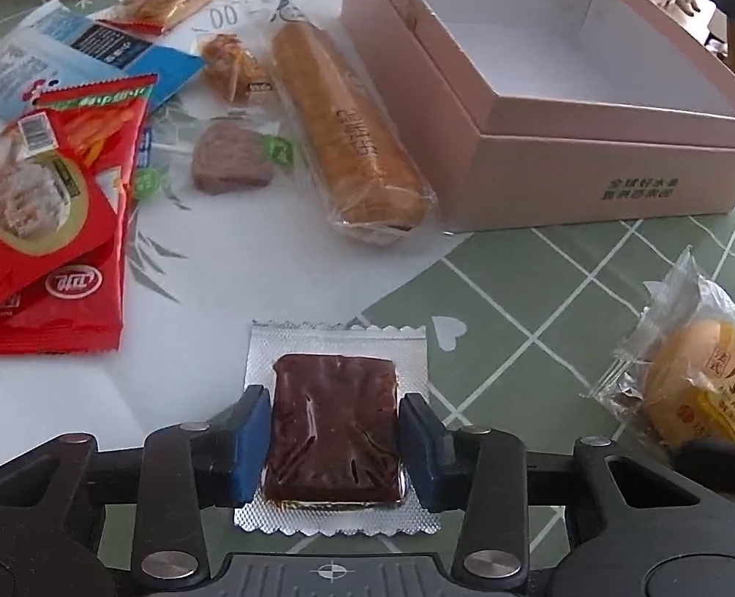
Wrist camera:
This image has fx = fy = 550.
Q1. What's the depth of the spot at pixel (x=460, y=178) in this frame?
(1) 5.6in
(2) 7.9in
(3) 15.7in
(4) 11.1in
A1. (2) 7.9in

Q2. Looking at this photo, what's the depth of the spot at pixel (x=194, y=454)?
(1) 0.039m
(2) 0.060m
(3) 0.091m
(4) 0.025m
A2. (3) 0.091m

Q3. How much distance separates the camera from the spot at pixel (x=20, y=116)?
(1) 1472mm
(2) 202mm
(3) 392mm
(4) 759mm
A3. (2) 202mm

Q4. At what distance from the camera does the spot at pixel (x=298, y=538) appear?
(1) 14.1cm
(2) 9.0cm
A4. (1) 14.1cm

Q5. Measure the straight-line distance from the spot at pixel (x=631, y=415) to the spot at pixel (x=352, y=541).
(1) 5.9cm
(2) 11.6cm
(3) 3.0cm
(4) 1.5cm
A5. (2) 11.6cm

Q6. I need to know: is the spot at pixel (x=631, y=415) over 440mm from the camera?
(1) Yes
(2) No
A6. (2) No

